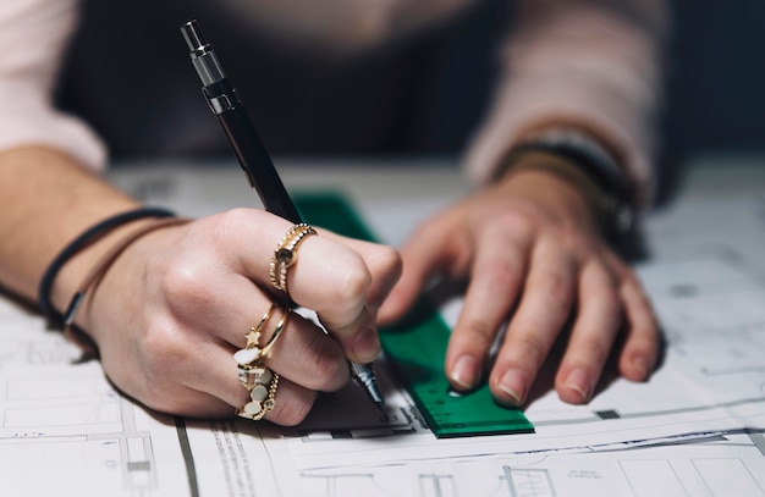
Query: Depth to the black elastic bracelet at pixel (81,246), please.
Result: 0.478 m.
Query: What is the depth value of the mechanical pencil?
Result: 0.415 m.
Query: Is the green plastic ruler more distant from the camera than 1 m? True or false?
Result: False.
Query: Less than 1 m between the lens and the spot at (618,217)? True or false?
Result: True.
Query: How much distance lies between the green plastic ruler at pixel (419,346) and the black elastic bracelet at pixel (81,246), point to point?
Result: 0.129 m.
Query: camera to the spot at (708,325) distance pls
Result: 0.537 m.
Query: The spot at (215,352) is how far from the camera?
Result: 0.415 m.
